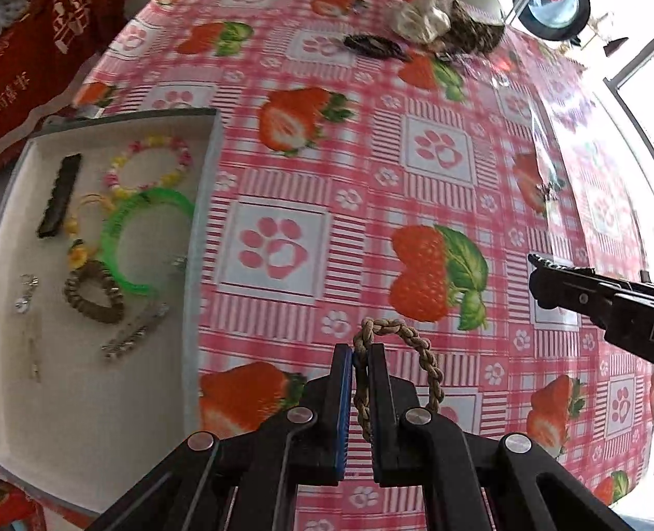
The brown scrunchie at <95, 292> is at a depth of 18.7 cm.
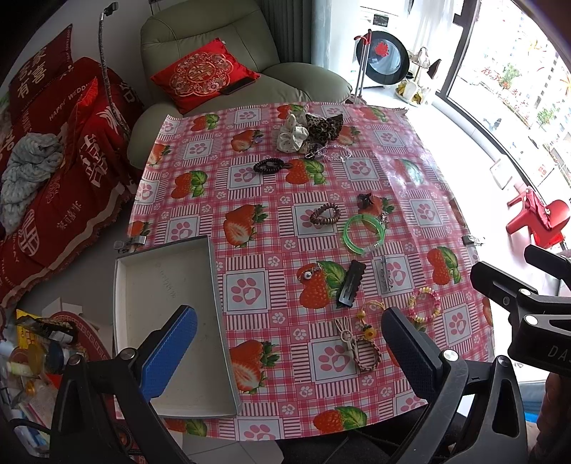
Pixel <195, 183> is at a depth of 44.5 cm.
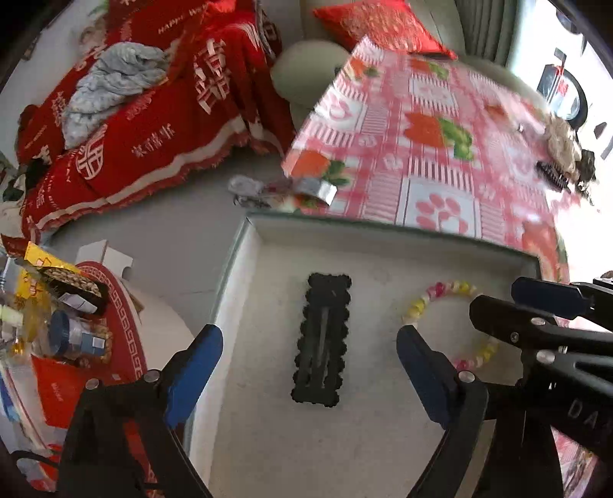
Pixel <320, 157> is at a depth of 20.9 cm.
